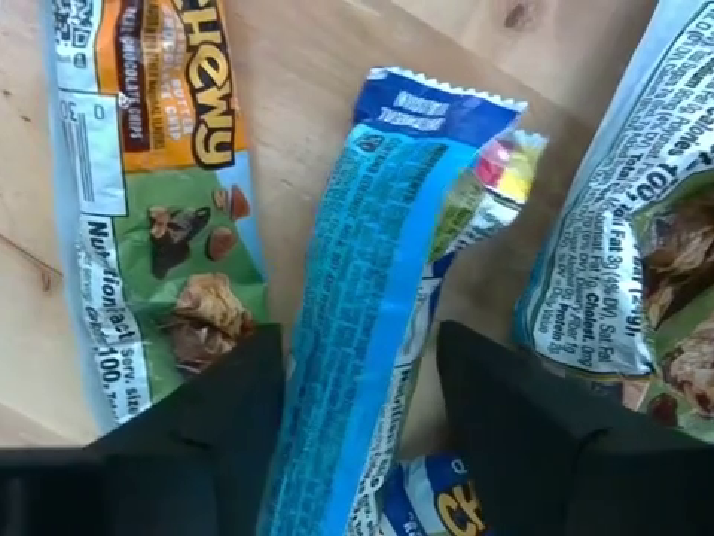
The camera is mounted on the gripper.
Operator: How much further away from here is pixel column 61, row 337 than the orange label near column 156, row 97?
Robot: 2.6 centimeters
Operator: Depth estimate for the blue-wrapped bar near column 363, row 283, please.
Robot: 8.0 centimeters
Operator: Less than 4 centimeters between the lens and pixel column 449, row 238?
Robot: nope
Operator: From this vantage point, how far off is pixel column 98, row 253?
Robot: 9.6 centimeters
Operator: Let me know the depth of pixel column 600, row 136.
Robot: 8.8 centimeters
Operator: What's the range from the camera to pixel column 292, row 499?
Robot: 9.2 centimeters
